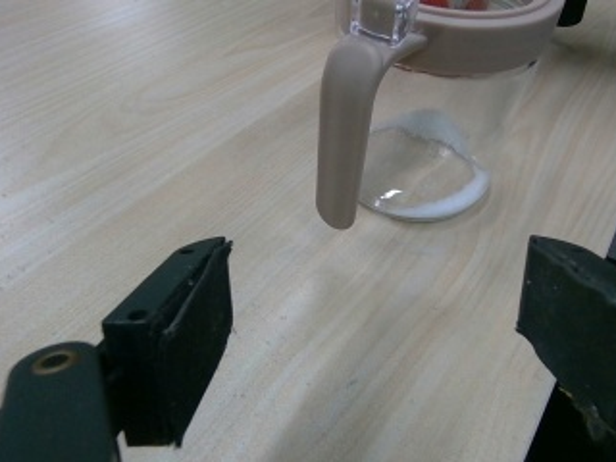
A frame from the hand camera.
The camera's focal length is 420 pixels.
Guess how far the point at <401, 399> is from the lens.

145 millimetres.

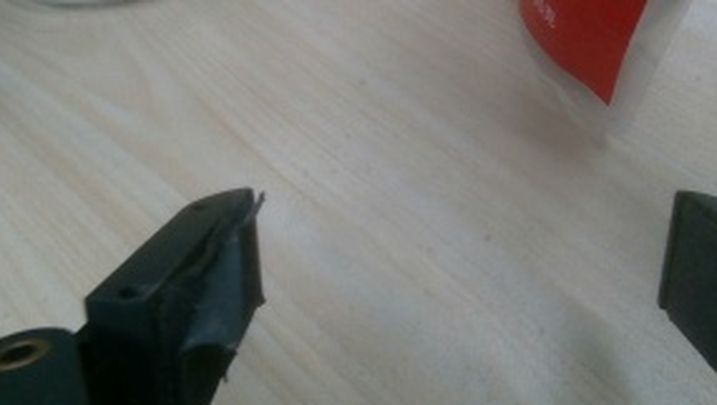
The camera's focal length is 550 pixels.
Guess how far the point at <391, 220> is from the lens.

137 millimetres.

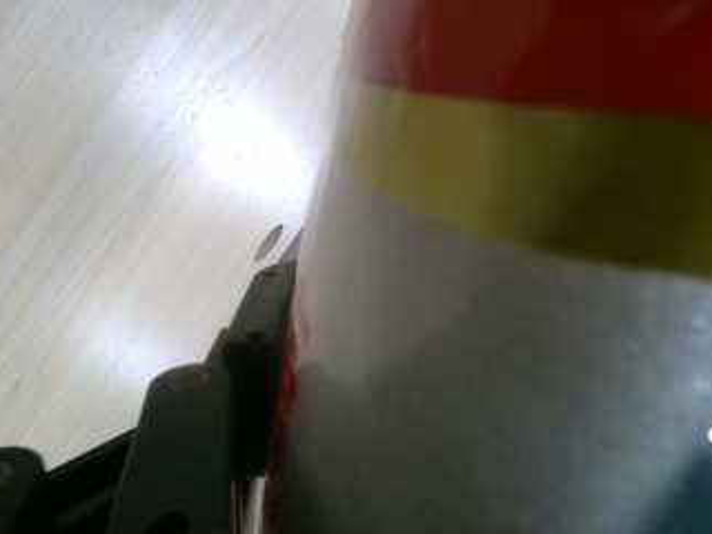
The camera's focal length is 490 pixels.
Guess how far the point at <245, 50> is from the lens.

271 millimetres.

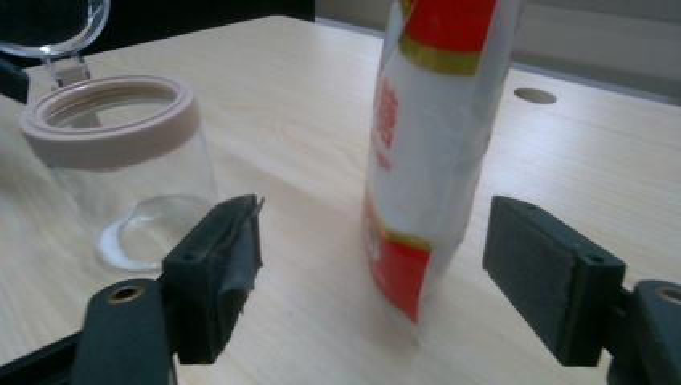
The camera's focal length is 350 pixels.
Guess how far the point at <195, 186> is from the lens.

201 millimetres.

